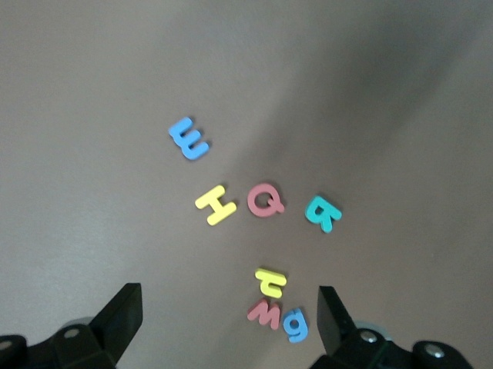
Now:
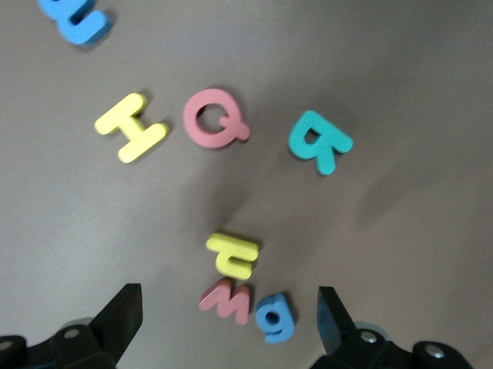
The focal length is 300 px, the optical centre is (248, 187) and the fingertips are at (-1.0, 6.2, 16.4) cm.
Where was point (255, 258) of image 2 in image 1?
[284, 283]
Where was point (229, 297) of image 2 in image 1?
[267, 310]
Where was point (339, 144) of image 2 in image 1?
[334, 215]
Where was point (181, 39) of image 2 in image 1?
[247, 156]
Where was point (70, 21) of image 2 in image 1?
[189, 147]
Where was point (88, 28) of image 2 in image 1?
[197, 151]
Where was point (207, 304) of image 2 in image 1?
[253, 316]
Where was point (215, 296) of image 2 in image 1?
[258, 310]
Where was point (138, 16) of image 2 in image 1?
[224, 144]
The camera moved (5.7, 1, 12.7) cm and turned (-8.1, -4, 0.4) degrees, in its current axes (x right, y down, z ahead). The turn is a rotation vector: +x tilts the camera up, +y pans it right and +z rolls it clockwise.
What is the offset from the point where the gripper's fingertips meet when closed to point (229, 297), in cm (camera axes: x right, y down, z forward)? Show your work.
Match in image 1: (267, 310)
Lens distortion: small
Without the rotation = (267, 310) rotated by (8.1, 4, -0.4) degrees = (288, 263)
Parallax in x = 288 − 229 = 59 px
Pixels from centre = 288 − 248 = 40 px
Depth = (focal length × move right − pixels from centre × move ahead) ÷ parallax = (300 × 5.7 − 40 × 12.7) ÷ 59 = (1710 − 508) ÷ 59 = 1202 ÷ 59 = 20.4 cm
Right of the camera = (x − centre x) × depth ÷ focal length = (229 − 248) × 20.4 ÷ 300 = -1.3 cm
Down from the camera = (y − centre y) × depth ÷ focal length = (297 − 187) × 20.4 ÷ 300 = 7.5 cm
From the fingertips = (right, down, depth) − fingertips = (-1.3, 7.5, 20.4) − (-1.0, 6.2, 16.4) = (-0.3, 1.3, 4.0) cm
Would closing now pinch that exact spot? no
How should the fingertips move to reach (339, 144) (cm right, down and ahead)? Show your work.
Match in image 1: (334, 215)
Lens distortion: small
Without the rotation = (334, 215) rotated by (8.1, 4, -0.4) degrees = (357, 172)
Parallax in y = 172 − 144 = 28 px
Pixels from centre = 172 − 187 = -15 px
Depth = (focal length × move down − pixels from centre × move ahead) ÷ parallax = (300 × 1 − (-15) × 12.7) ÷ 28 = (300 − (-190.5)) ÷ 28 = 490.5 ÷ 28 = 17.5 cm
Right of the camera = (x − centre x) × depth ÷ focal length = (339 − 248) × 17.5 ÷ 300 = 5.3 cm
Down from the camera = (y − centre y) × depth ÷ focal length = (144 − 187) × 17.5 ÷ 300 = -2.5 cm
From the fingertips = (right, down, depth) − fingertips = (5.3, -2.5, 17.5) − (-1.0, 6.2, 16.4) = (6.3, -8.7, 1.1) cm
Would closing now pinch that exact spot? no
